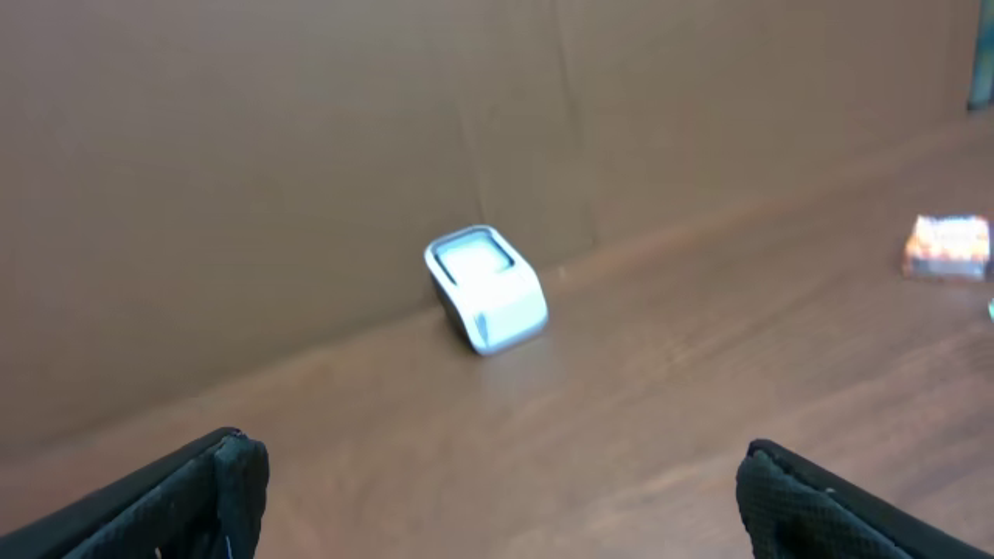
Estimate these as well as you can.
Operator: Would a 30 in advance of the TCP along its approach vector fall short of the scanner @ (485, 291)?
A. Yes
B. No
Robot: B
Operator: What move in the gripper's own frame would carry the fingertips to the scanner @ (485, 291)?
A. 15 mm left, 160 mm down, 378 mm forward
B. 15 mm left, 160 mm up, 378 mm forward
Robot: A
